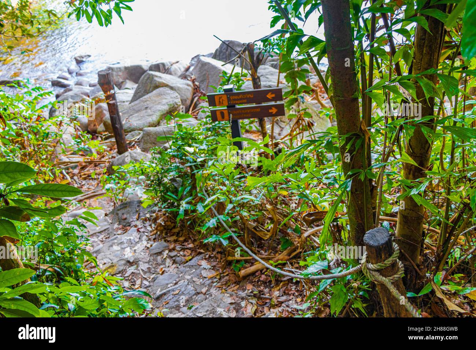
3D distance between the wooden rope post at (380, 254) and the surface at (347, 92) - 0.75 m
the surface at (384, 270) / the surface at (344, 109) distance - 0.76 m
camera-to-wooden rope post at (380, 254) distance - 1.60 m
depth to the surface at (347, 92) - 1.66 m
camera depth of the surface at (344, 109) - 1.68 m
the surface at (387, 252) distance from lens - 1.59 m
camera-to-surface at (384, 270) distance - 1.63 m
